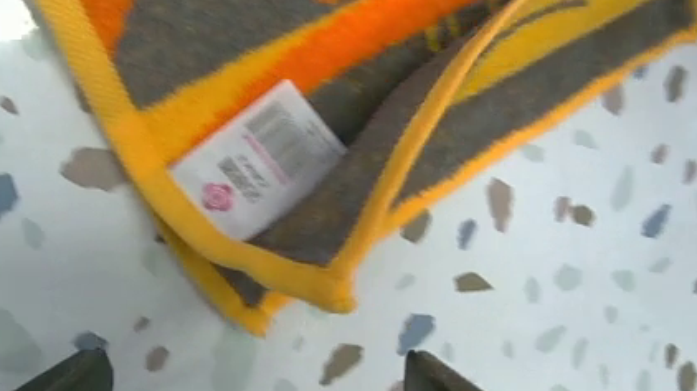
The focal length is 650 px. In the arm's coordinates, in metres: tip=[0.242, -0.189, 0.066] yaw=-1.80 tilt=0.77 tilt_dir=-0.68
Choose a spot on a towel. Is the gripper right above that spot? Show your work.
Towel: pixel (435, 4)
Going straight down, the gripper lands at: (187, 306)
Offset right in the image ~ 0.083 m
Offset up in the image ~ 0.096 m
Image right, in the arm's axes = (cos(yaw), sin(yaw)) = (cos(-1.80), sin(-1.80)) = (-0.227, -0.974)
Image up, in the arm's axes = (-sin(yaw), cos(yaw)) = (0.974, -0.227)
Move = offset right * image right + offset up * image up = 0.083 * (-0.227, -0.974) + 0.096 * (0.974, -0.227) = (0.075, -0.103) m
Goal = tip + move = (0.242, -0.189) + (0.075, -0.103) = (0.317, -0.292) m
Distance to move = sqrt(0.075**2 + (-0.103)**2) = 0.127 m
Lined up (within 0.02 m)? 0.127 >= 0.02, so no
